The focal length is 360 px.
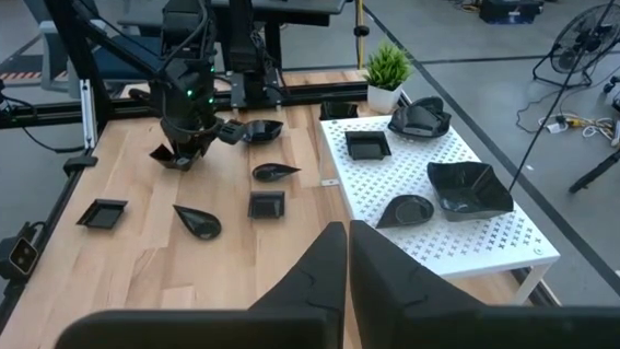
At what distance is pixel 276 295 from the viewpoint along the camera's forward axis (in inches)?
2.41

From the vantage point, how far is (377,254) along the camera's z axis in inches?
3.15

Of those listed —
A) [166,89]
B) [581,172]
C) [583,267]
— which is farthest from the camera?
[581,172]

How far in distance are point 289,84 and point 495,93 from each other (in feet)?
7.945

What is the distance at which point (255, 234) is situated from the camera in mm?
592

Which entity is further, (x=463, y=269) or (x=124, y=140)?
(x=124, y=140)

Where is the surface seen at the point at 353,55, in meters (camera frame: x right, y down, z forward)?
(0.388, -1.054, 3.128)

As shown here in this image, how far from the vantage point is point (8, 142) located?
2.785ft

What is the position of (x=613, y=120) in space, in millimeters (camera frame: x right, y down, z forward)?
(2236, -394, 2549)

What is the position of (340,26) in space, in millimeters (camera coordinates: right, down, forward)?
(320, -1537, 3681)

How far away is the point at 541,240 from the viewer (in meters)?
0.410

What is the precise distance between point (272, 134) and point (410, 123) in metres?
0.321

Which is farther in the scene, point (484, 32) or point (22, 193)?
point (484, 32)

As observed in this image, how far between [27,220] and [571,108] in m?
3.307

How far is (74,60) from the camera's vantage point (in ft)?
2.458

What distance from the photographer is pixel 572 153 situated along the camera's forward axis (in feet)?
7.453

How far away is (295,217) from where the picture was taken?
622mm

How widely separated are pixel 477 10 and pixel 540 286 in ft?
15.778

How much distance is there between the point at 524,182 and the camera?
2.074 metres

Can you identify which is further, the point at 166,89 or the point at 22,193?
the point at 22,193

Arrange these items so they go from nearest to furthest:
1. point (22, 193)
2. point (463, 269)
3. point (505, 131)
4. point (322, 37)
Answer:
point (463, 269)
point (22, 193)
point (505, 131)
point (322, 37)

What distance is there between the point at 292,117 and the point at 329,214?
1.081ft

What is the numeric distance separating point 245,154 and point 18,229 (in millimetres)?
436
